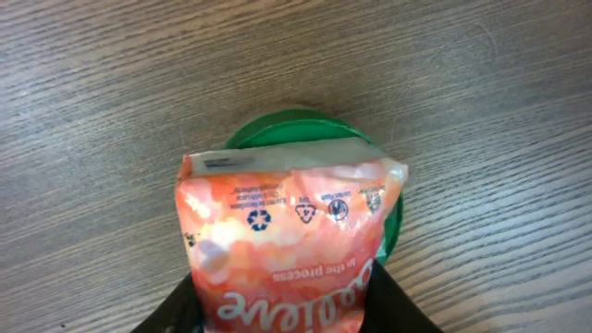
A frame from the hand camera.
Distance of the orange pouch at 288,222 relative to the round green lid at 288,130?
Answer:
0.03 m
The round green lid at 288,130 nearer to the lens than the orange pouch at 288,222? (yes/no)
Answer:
no
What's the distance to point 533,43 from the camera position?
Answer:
0.18 m
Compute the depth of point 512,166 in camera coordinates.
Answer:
0.20 m
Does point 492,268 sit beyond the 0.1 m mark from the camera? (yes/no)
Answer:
yes
